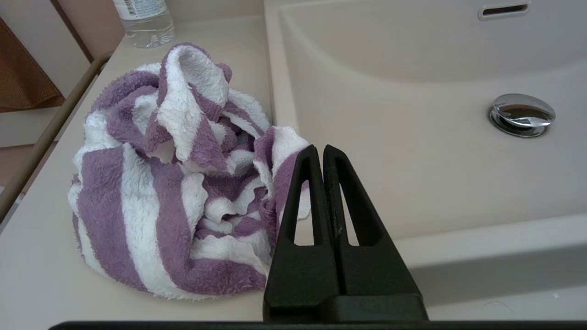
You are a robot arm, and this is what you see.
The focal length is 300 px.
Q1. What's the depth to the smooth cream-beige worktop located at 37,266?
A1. approx. 8.0 in

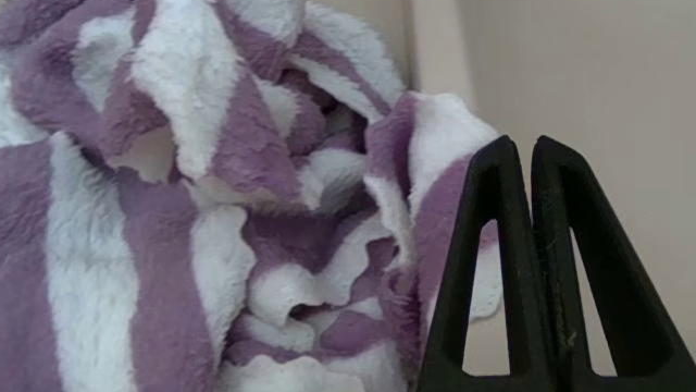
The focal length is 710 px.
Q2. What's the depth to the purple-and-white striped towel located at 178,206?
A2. approx. 8.4 in

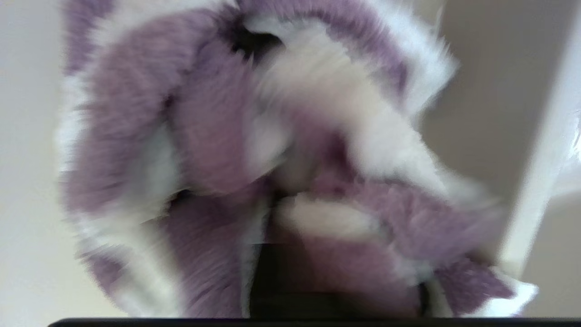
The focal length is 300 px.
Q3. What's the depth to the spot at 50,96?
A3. approx. 4.4 in

